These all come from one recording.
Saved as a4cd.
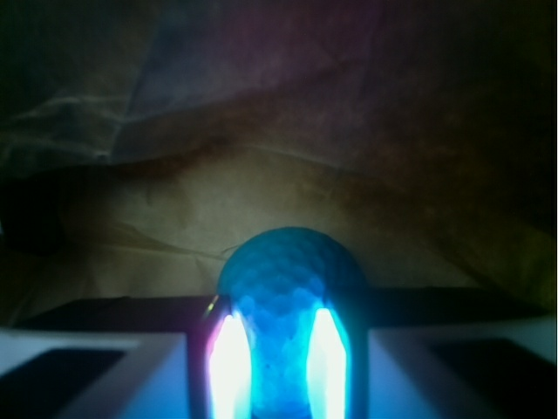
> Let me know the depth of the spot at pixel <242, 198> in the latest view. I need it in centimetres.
7.7 cm, roughly.
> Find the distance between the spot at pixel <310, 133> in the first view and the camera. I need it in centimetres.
Maybe 7.6 cm.
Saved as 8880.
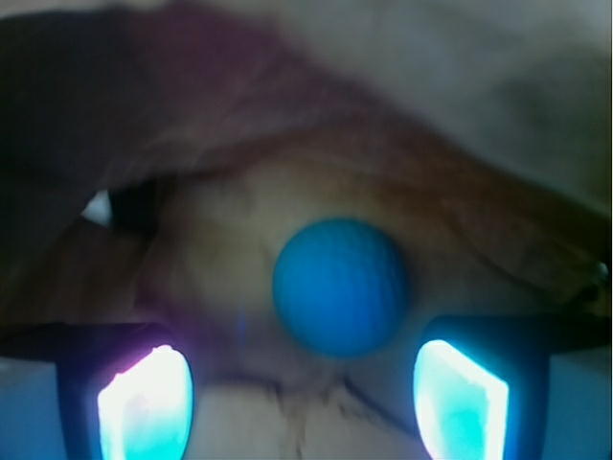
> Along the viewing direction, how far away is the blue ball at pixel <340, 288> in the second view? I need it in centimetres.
It's roughly 8.7 cm from the lens.
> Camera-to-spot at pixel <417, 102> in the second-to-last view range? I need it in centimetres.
About 7.0 cm from the camera.
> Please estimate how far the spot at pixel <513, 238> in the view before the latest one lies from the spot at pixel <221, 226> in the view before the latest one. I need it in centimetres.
My estimate is 7.6 cm.
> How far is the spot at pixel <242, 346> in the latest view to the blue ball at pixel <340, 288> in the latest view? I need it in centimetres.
approx 4.3 cm
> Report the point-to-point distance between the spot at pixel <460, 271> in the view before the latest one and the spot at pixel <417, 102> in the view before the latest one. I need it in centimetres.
It's about 4.5 cm.
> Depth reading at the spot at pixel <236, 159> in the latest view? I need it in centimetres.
Close to 11.4 cm.
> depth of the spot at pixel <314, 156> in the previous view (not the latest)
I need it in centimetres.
The camera is 7.7 cm from the spot at pixel <314, 156> in the previous view (not the latest).
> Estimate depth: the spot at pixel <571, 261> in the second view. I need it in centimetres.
9.3 cm, roughly.
